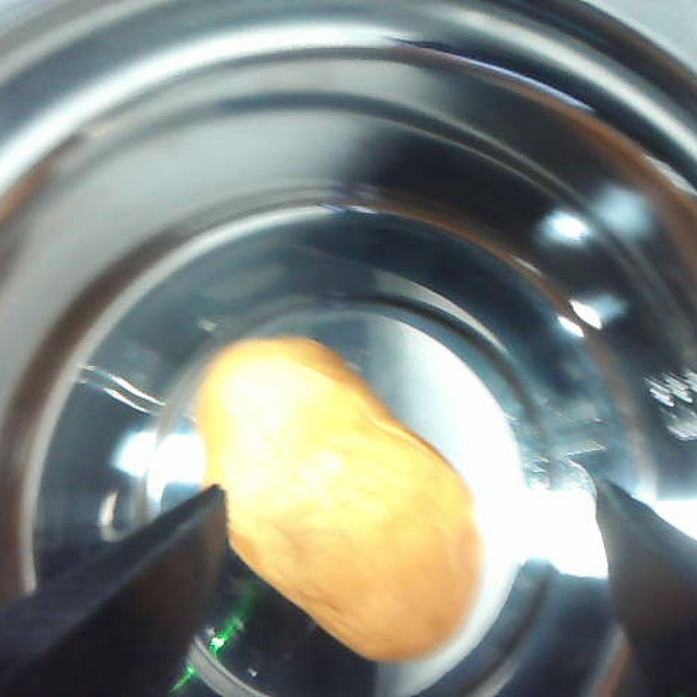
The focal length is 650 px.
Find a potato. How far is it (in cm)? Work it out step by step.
Location: (352, 516)
Opposite edges: (205, 374), (461, 623)
Size in the image = √((461 − 205)² + (623 − 374)²) = 357 px
Actual size ≈ 8.6 cm
Distance from the camera = focal length × actual size / size in the image = 650 × 8.6 / 357 = 15.7 cm
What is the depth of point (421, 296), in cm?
22.9
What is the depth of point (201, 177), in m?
0.17
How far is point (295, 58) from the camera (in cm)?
15.4
